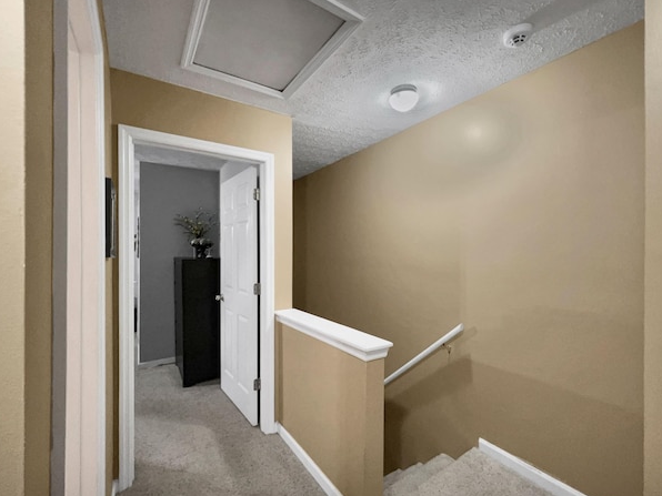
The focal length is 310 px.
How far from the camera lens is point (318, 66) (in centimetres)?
171

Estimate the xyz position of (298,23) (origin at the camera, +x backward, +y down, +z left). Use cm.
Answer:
(-142, -103, 15)

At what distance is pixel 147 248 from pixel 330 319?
2308mm

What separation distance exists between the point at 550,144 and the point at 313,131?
1.77 m

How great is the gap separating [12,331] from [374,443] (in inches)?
57.9

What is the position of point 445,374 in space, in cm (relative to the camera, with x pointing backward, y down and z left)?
(-235, 95, -87)

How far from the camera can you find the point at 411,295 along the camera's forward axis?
8.80ft

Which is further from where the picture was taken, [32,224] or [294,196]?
[294,196]

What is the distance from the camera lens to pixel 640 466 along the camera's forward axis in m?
1.40

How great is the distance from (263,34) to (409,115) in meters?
1.33

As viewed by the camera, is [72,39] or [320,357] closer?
[72,39]

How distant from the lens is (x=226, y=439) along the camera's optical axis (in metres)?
2.23

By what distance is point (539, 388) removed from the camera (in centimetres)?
179

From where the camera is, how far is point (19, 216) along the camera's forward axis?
400 millimetres

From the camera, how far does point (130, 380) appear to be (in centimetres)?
183

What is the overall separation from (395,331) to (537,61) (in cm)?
222

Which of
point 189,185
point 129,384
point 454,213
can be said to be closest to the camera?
point 129,384

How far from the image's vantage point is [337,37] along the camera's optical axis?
4.88 ft

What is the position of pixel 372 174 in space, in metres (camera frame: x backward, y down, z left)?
(-3.13, -0.74, -0.43)

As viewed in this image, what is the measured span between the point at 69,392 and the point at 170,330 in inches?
116

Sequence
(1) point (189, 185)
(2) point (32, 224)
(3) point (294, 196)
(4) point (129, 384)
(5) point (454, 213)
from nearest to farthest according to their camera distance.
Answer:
1. (2) point (32, 224)
2. (4) point (129, 384)
3. (5) point (454, 213)
4. (1) point (189, 185)
5. (3) point (294, 196)

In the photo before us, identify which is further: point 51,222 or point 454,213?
point 454,213

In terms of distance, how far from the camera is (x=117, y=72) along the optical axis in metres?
1.80
